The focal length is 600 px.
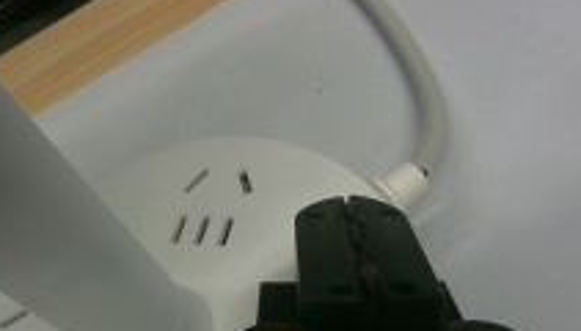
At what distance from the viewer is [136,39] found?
11.21 inches

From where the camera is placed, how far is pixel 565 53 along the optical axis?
0.18 meters

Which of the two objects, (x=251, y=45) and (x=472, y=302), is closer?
(x=472, y=302)

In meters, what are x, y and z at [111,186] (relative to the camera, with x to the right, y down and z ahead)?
(-0.049, 0.006, 0.163)

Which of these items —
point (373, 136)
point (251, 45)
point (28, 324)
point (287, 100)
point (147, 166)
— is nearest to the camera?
point (28, 324)

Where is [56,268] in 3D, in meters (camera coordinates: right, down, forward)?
(-0.036, 0.016, 0.091)

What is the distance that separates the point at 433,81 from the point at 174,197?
0.09m

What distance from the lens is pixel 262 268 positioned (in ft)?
0.43

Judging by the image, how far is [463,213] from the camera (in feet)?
0.52

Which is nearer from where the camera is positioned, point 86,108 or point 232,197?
point 232,197

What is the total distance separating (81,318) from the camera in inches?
3.95

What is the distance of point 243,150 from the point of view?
155mm

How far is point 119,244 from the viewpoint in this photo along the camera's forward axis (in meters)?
0.10

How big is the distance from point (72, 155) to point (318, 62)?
0.10m

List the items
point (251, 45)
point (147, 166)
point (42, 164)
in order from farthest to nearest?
point (251, 45) → point (147, 166) → point (42, 164)

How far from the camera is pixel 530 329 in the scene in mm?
134

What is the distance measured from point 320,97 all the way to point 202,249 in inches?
3.22

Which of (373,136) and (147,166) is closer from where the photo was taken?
(147,166)

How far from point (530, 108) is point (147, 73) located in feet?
0.47

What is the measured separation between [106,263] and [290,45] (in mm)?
142

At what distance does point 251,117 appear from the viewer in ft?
0.68

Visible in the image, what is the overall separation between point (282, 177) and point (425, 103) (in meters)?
0.06

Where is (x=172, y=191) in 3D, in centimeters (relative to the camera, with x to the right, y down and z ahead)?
(-3.0, 0.7, 15.4)
